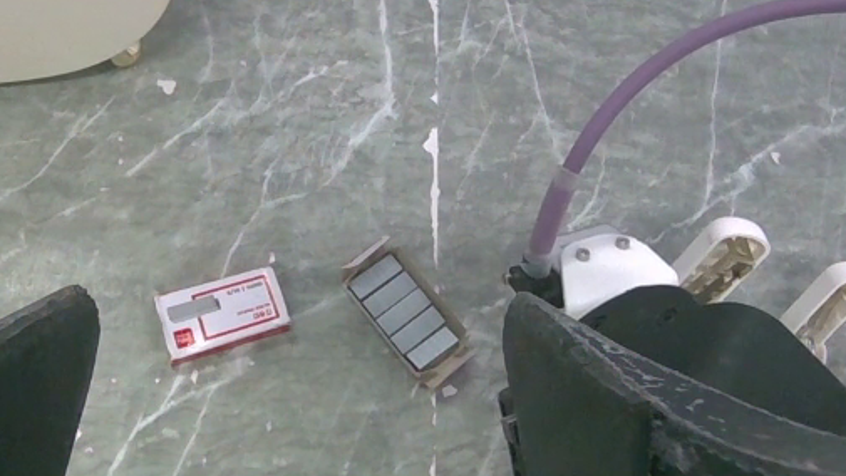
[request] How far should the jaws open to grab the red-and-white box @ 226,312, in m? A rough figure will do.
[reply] 0.04 m
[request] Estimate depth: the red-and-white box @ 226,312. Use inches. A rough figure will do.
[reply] 16 in
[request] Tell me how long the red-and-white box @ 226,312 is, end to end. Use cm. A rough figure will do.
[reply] 7 cm
